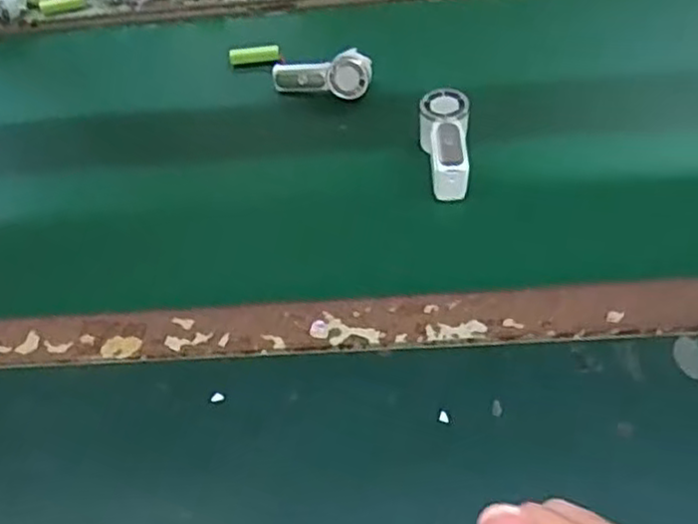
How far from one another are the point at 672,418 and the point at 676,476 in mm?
35

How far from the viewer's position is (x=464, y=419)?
0.456 metres

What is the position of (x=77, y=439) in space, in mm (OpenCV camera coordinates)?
(-180, 118, 468)

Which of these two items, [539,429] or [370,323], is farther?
[370,323]

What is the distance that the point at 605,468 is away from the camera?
1.423 feet

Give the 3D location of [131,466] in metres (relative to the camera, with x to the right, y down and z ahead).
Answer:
(-0.139, 0.131, 0.454)

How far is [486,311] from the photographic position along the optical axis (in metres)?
0.502

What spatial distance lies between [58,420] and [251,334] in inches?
5.58

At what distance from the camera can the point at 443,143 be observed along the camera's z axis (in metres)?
0.576

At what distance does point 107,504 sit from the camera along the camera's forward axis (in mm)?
440

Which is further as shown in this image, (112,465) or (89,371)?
(89,371)

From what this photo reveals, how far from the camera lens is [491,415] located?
0.457m

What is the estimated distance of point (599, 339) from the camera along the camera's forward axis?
484mm

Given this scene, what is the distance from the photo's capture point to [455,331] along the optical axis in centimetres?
49.3

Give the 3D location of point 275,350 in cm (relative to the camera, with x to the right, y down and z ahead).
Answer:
(-5.2, 6.2, 50.0)

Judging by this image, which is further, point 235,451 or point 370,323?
point 370,323

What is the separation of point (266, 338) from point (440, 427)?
137 mm

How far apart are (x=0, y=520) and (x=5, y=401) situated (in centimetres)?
8.6

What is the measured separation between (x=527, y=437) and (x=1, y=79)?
2.327 ft

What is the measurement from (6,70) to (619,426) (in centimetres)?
74.8

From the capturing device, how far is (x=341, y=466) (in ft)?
1.457
